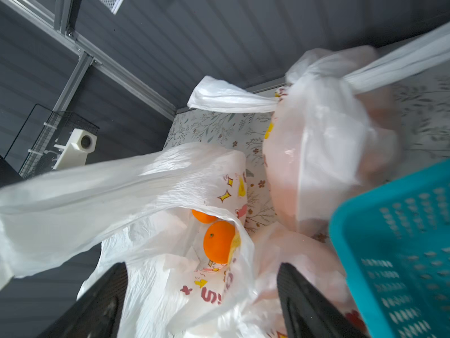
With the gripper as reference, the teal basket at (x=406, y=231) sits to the right.
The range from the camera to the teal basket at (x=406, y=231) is 8.4 inches.
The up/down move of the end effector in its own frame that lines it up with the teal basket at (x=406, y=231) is 2.7 inches down.
